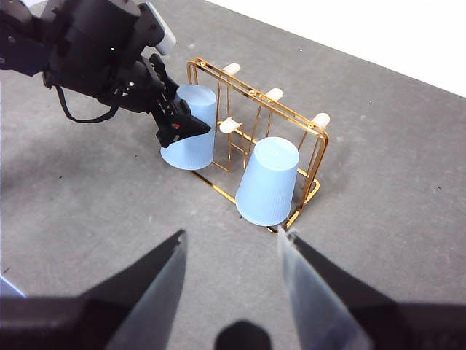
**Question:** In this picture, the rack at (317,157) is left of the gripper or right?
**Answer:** Right

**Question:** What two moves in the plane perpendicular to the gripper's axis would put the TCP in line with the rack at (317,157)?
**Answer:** 10.0 cm right / 5.9 cm down

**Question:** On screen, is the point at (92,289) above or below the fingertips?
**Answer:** Below

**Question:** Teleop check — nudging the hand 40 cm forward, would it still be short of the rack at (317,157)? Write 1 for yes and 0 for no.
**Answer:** 0

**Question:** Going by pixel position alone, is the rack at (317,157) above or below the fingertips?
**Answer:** Above

